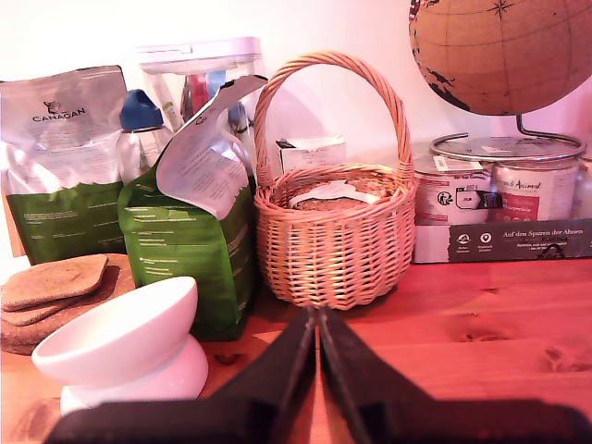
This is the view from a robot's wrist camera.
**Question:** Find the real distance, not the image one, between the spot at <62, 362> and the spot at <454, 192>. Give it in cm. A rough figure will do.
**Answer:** 43

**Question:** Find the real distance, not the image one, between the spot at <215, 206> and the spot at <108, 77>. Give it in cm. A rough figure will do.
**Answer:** 26

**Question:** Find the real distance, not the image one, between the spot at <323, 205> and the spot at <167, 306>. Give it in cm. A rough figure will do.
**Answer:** 26

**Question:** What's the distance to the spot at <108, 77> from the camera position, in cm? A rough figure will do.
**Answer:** 50

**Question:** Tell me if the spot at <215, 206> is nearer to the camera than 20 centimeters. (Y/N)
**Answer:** N.

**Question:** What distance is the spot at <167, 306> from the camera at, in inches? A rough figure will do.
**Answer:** 12

